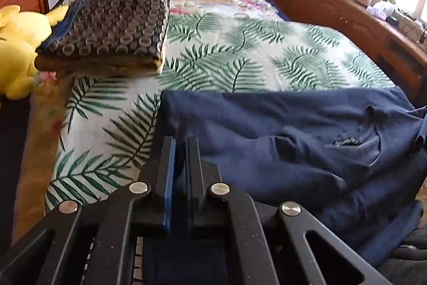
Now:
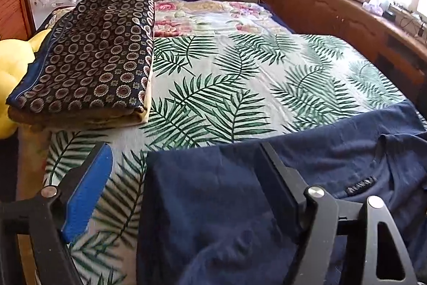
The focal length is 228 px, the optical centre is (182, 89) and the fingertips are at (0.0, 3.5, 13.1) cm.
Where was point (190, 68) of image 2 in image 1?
[199, 38]
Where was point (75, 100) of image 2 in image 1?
[103, 45]
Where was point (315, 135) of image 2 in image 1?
[308, 97]
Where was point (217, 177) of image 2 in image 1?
[221, 114]
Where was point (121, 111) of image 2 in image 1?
[141, 59]
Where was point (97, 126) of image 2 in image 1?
[117, 73]
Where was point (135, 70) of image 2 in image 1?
[154, 27]
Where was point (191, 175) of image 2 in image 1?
[198, 112]
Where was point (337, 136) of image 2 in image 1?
[328, 100]
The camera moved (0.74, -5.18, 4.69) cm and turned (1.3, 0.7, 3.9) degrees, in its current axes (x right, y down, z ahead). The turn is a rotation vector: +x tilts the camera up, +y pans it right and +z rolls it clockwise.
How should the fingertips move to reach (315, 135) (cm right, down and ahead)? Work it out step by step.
In image 1: (308, 97)
Lens distortion: too large to triangulate
Depth ≈ 23.7 cm
Right of the camera ≈ 16.0 cm
Down from the camera ≈ 5.6 cm
From the fingertips = (right, down, depth) - fingertips = (16.0, 5.6, 23.7) - (0.0, 3.5, 13.1) = (16.0, 2.1, 10.6) cm
If I closed now, would that point be between the fingertips? no
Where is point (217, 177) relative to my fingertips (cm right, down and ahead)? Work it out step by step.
In image 1: (221, 114)
Lens distortion: too large to triangulate
Depth ≈ 20.7 cm
Right of the camera ≈ 3.5 cm
Down from the camera ≈ 8.6 cm
From the fingertips = (right, down, depth) - fingertips = (3.5, 8.6, 20.7) - (0.0, 3.5, 13.1) = (3.5, 5.1, 7.6) cm
If I closed now, would that point be between the fingertips? no
